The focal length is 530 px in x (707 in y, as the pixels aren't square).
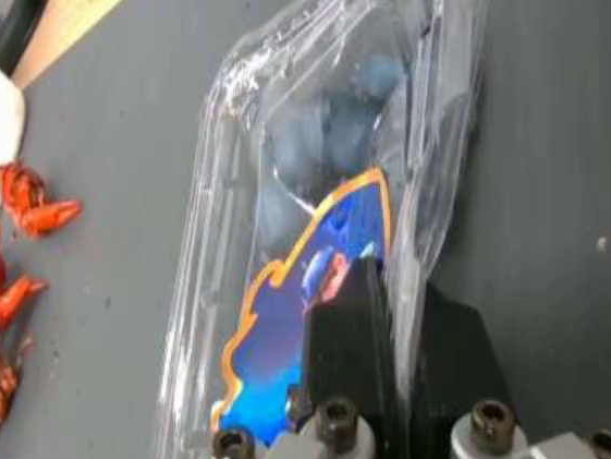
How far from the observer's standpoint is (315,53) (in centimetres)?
18.2

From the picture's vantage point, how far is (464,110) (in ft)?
0.480

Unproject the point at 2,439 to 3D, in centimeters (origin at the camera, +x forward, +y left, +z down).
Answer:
(30.9, 17.4, 9.1)

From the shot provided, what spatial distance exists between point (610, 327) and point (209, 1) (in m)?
0.272

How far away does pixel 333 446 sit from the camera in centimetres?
8.7

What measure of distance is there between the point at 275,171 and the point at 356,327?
78 mm

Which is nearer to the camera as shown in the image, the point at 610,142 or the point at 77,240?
the point at 610,142

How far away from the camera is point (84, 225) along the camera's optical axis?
335 mm

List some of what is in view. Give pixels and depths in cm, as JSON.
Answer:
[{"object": "container", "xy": [339, 149], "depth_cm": 16.3}]

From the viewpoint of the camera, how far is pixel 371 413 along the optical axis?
0.301 feet

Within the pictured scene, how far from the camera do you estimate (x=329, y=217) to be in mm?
154

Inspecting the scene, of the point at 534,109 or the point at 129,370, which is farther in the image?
the point at 129,370

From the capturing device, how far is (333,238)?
0.486ft

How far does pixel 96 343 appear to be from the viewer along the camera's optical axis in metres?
0.272

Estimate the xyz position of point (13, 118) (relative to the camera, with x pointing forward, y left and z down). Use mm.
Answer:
(482, 254, -72)

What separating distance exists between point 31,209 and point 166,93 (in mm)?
114

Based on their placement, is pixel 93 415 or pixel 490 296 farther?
pixel 93 415

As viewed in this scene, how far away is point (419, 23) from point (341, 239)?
56 millimetres
